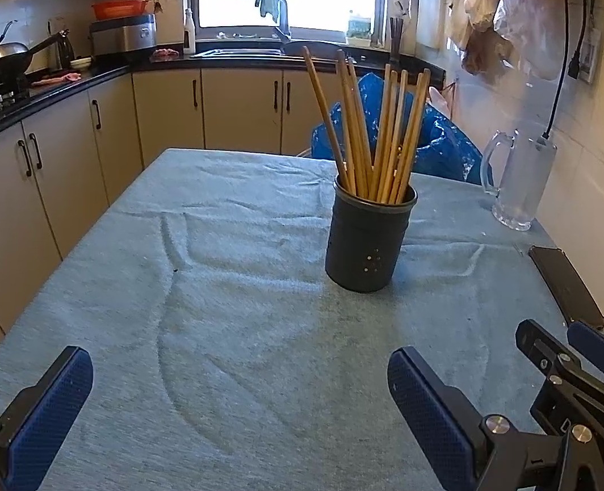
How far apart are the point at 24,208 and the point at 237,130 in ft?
3.227

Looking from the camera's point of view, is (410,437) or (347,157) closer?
(410,437)

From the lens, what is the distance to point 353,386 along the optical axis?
0.263 m

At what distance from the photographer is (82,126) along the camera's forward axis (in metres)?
1.081

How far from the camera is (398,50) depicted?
64.93 inches

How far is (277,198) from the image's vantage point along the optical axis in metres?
0.487

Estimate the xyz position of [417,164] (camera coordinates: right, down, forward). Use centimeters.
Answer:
(24.0, -16.3, 67.5)

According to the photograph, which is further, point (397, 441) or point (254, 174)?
point (254, 174)

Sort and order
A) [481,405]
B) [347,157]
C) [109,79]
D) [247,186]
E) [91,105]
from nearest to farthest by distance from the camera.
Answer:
1. [481,405]
2. [347,157]
3. [247,186]
4. [91,105]
5. [109,79]

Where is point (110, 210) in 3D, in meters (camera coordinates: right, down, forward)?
(-0.257, -0.049, 0.421)

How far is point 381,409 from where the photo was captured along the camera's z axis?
247 mm

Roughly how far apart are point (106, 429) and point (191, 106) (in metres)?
1.529

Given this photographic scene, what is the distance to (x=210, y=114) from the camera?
1485 mm

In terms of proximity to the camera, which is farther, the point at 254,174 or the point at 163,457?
the point at 254,174

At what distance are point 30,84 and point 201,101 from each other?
2.579 ft

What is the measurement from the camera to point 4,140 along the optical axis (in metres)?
0.702

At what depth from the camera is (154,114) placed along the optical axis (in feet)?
4.878

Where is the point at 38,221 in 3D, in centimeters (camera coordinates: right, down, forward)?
(-87.0, -8.6, 92.4)

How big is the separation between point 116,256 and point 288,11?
1924 millimetres

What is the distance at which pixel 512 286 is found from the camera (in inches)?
15.24

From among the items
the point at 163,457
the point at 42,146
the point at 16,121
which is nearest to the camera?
the point at 163,457

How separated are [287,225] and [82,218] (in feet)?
3.714

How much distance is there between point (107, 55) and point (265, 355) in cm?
165.9
